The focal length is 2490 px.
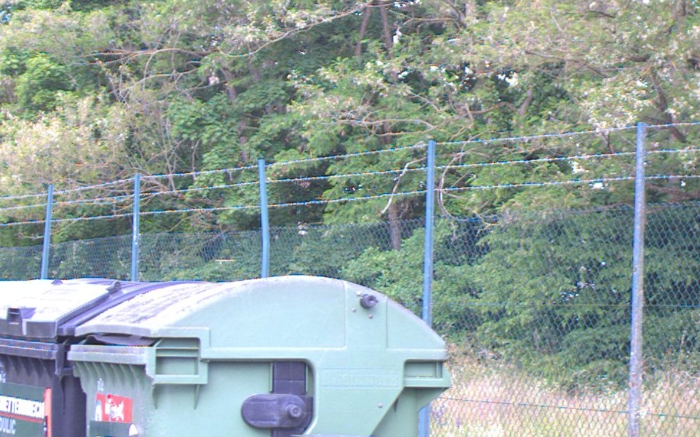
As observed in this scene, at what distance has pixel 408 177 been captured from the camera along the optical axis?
1816 inches

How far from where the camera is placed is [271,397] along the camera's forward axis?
8.02 meters

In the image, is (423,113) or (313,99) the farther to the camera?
(313,99)

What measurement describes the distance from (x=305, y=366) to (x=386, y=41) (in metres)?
42.0

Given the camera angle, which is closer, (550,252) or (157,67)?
(550,252)

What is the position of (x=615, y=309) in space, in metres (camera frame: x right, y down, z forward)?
(4.23, 1.44, 39.62)

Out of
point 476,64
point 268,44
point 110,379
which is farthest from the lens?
point 268,44

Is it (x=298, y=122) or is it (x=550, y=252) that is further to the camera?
(x=298, y=122)

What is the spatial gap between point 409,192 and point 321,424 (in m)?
38.3

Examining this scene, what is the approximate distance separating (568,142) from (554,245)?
14.2 ft

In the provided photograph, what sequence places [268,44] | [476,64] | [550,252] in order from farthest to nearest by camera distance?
[268,44] → [476,64] → [550,252]

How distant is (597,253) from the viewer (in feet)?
131

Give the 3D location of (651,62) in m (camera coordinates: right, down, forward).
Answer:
(4.34, -2.24, 36.02)

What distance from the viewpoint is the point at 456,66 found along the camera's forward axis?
45.1 meters

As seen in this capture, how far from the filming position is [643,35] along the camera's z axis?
108 feet

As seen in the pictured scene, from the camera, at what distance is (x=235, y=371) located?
7.97 m

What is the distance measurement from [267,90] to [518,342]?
27.2 feet

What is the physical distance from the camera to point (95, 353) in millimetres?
8852

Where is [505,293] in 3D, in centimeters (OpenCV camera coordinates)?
(259, 125, 4163)

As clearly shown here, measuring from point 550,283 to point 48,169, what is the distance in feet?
54.0

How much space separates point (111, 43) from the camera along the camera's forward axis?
50998mm

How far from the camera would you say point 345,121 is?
47.2 m

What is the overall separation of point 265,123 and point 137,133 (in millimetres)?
3897
